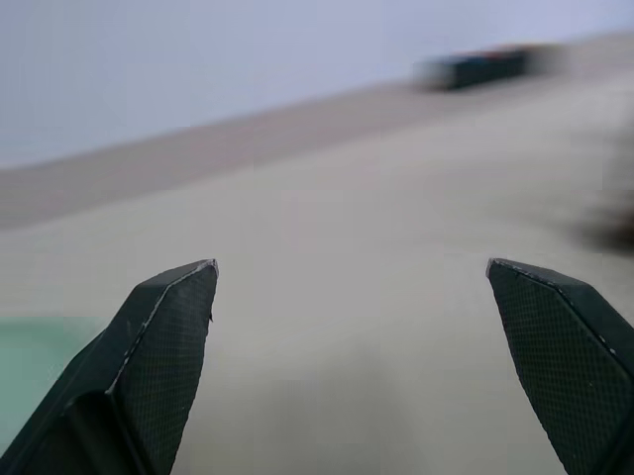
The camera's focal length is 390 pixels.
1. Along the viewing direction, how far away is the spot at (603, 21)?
That's 815 mm.
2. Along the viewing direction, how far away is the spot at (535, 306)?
That's 80 mm.
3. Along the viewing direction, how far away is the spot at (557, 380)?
That's 74 mm.
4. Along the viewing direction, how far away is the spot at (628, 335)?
That's 63 mm.
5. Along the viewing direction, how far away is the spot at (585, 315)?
That's 67 mm.
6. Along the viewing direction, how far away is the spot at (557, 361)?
That's 73 mm.
